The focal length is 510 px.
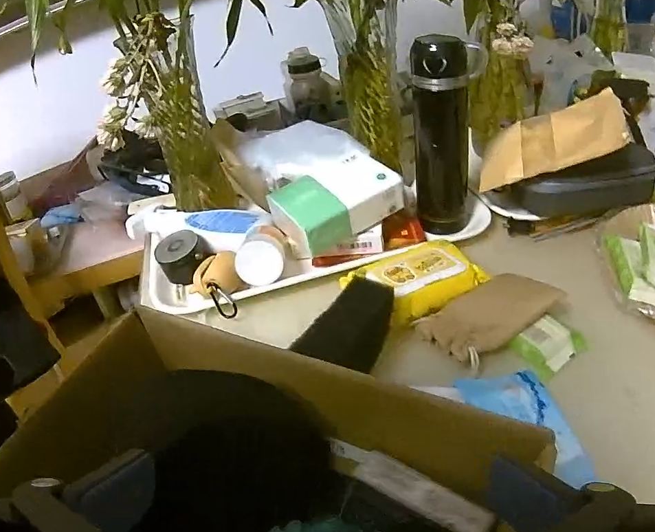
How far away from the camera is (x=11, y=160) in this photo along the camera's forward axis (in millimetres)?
1093

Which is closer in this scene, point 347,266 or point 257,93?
point 347,266

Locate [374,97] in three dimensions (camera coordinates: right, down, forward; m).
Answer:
(0.063, -0.229, 0.673)

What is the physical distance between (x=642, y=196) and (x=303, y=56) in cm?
69.9

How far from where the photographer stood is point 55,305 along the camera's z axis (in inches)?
36.05

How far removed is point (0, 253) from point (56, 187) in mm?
463

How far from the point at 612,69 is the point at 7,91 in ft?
4.100

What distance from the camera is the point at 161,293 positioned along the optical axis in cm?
60.3

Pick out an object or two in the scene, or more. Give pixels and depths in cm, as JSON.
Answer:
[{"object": "tan pouch", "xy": [489, 310], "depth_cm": 47.9}, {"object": "yellow wipes pack", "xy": [416, 277], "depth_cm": 51.6}, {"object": "white tray", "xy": [167, 293], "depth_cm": 60.4}, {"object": "green-and-white carton", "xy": [331, 207], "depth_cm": 56.4}, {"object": "black flask", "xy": [440, 128], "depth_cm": 56.2}, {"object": "cardboard box", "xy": [440, 424], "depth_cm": 22.2}]

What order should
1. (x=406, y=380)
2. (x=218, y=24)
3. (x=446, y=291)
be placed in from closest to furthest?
(x=406, y=380)
(x=446, y=291)
(x=218, y=24)

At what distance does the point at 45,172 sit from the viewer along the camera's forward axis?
3.672 ft

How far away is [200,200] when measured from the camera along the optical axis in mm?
701

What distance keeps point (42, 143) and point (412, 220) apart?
0.951 metres

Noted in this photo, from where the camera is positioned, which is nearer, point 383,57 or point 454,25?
point 383,57

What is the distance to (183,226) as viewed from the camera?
0.659m

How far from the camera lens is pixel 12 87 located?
1.008m

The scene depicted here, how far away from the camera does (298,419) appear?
0.252 metres

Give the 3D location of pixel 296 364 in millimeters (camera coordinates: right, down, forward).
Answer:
(-16, 49, 255)
